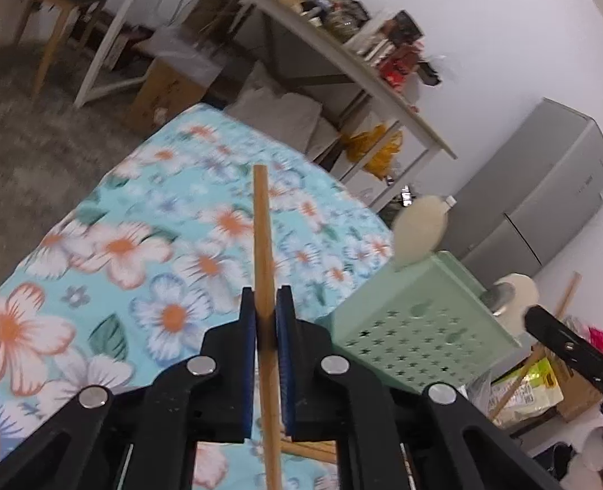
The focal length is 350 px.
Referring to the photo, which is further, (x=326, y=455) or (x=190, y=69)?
(x=190, y=69)

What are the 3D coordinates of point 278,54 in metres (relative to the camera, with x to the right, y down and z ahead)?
(-0.110, -1.073, 1.740)

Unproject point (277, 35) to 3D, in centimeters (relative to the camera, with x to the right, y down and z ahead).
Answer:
(-10.7, -117.1, 168.1)

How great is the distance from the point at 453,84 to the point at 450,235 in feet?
3.315

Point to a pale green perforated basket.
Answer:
[423,326]

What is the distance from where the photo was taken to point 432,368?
1.054 feet

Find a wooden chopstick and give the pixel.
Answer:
(263, 226)

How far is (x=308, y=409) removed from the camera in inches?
2.82

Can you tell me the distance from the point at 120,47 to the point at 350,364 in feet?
5.670

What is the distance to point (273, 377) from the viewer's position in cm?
11.0

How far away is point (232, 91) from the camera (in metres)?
1.235

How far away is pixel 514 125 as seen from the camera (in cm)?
205.3

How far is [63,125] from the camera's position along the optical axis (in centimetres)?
89.3

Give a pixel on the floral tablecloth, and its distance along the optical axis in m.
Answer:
(170,320), 0.212 m

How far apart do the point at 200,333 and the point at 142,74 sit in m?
1.718

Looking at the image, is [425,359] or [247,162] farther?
[247,162]

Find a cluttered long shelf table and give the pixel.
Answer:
(316, 23)

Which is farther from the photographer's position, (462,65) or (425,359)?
(462,65)

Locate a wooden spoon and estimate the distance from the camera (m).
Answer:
(420, 226), 0.260 m

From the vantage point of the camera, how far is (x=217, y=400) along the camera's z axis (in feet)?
0.232

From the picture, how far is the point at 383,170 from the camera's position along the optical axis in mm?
1953

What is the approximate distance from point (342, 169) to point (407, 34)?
2.773 feet
